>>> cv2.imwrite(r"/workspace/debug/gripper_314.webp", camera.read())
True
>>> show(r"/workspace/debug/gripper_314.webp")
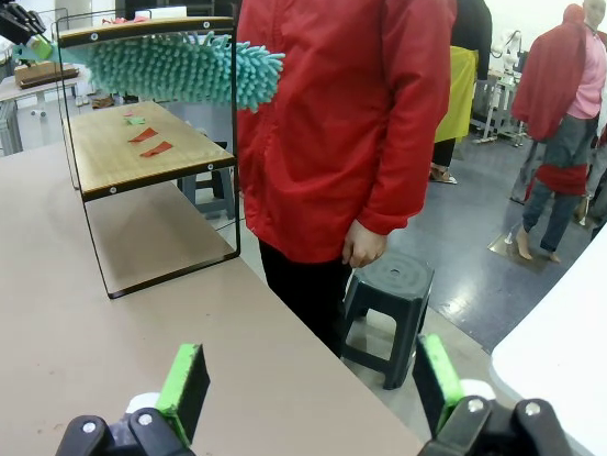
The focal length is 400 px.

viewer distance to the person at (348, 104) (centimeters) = 62
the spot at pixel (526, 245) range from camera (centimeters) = 218
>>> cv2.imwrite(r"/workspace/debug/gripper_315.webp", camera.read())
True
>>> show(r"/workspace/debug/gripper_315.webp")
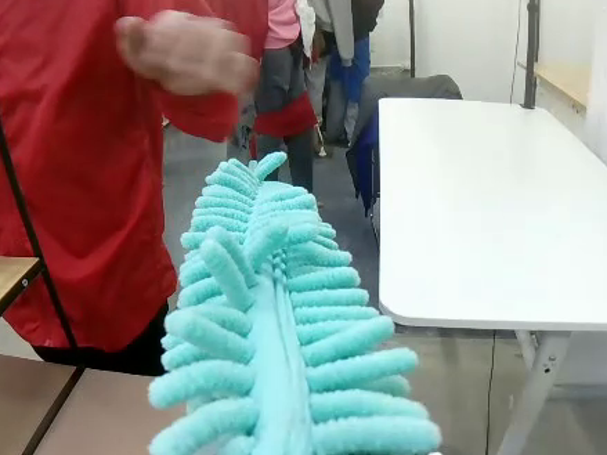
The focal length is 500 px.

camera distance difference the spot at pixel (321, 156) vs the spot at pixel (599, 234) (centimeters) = 273
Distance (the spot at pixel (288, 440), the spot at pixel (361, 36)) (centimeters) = 342
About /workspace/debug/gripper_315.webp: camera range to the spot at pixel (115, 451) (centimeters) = 44
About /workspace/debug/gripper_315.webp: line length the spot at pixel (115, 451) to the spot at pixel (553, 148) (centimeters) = 120
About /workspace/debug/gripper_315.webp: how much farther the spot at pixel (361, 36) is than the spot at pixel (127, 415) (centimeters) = 272
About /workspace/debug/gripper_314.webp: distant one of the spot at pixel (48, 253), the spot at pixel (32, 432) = spot at pixel (48, 253)
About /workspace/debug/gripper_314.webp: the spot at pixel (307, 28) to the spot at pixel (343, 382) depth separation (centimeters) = 17
